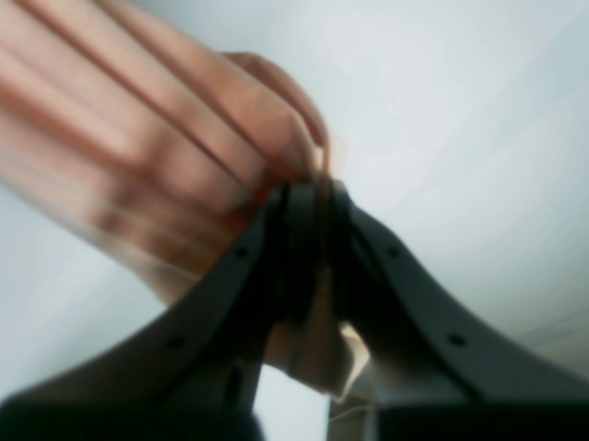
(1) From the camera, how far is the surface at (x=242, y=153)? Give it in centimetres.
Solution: 13.2 cm
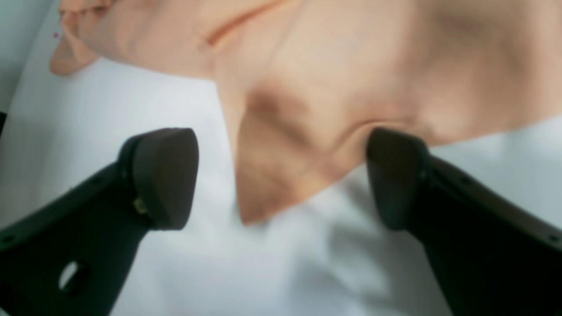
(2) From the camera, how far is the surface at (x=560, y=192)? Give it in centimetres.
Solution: 9.8 cm
